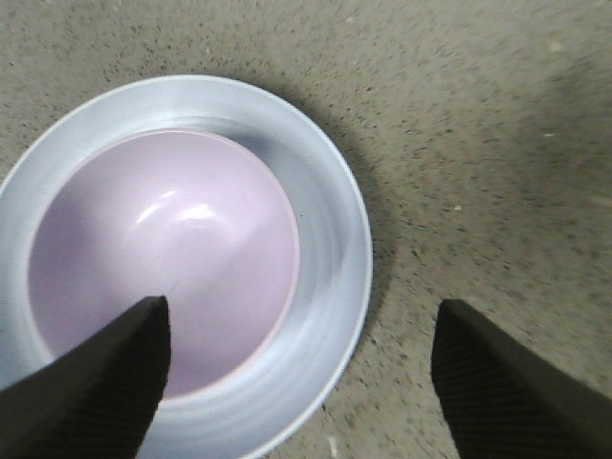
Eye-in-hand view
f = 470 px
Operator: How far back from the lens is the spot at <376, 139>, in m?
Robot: 0.298 meters
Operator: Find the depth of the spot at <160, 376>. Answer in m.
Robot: 0.110 meters
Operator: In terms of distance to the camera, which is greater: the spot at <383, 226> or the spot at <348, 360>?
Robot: the spot at <383, 226>
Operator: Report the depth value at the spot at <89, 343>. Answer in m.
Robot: 0.091 meters
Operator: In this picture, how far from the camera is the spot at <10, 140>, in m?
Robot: 0.324 meters
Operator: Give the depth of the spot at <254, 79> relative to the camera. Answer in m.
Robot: 0.319 meters
